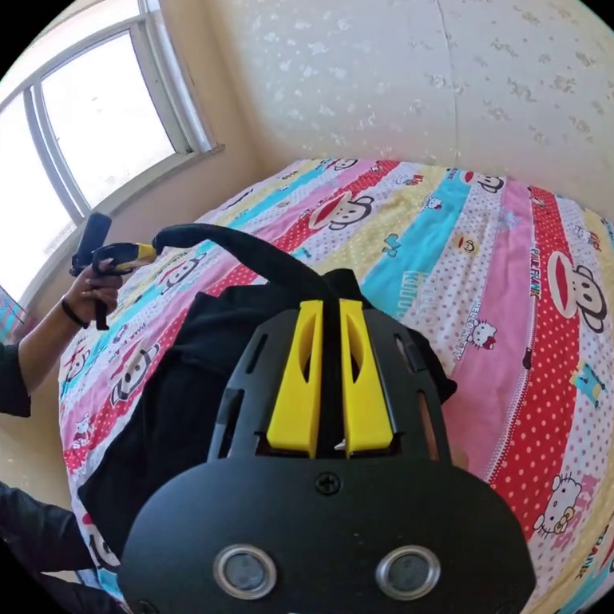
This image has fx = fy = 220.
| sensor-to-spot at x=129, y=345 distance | 48.3 centimetres. |
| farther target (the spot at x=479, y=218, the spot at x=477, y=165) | The spot at x=477, y=165. |
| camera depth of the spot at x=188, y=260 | 67.9 centimetres. |
